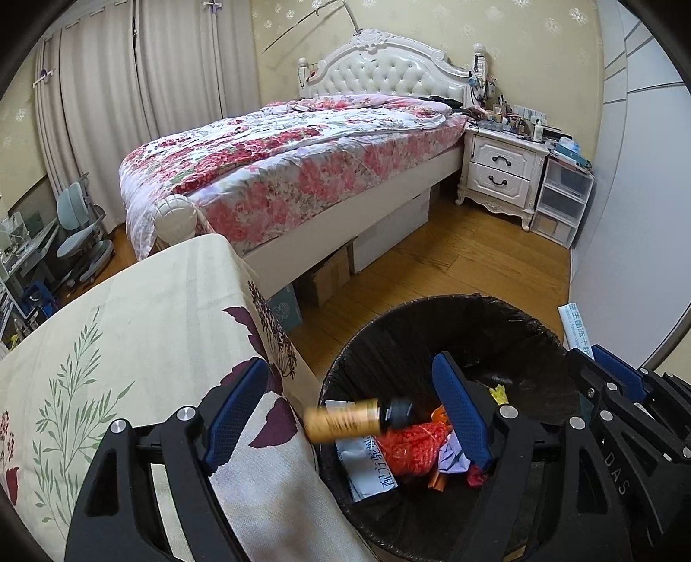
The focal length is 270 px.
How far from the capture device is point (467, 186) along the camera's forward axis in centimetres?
150.0

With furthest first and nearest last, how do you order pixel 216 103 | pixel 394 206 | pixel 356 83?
pixel 216 103 → pixel 356 83 → pixel 394 206

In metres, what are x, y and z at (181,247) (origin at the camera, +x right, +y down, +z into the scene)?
(-0.204, -0.053, 0.278)

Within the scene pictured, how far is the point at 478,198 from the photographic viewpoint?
1.500m

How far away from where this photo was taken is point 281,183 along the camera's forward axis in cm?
60.6

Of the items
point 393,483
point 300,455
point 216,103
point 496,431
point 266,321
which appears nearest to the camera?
point 496,431

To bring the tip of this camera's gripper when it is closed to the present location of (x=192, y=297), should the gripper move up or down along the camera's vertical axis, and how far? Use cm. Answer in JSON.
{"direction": "up", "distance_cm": 2.8}

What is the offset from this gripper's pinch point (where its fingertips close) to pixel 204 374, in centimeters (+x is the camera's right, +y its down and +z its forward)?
(-9.7, 2.2, 2.6)

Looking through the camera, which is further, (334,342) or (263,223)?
(334,342)

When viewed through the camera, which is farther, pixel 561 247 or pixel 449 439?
pixel 561 247

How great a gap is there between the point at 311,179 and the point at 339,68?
6.826 ft

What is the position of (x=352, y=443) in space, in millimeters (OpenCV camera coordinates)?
(4, 124, 189)

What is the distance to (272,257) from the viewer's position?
70.2 cm

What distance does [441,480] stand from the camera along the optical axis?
21.6cm

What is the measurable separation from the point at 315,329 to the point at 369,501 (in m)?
0.814

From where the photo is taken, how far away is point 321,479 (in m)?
0.121

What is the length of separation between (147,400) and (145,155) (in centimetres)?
177.7

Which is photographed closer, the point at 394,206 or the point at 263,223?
the point at 263,223

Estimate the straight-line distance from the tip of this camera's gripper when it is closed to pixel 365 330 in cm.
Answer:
12.7

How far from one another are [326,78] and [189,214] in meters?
2.452

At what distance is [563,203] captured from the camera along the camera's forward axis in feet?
3.753

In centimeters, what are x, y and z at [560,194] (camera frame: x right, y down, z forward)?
(128.3, -57.5, 112.8)

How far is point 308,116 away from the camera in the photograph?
1071 mm

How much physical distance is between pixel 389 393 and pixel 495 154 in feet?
5.185

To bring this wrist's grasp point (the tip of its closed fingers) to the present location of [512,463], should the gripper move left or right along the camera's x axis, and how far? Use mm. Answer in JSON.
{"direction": "right", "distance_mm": 43}

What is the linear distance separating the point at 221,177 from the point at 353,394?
0.542 m

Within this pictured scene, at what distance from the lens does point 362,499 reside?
159mm
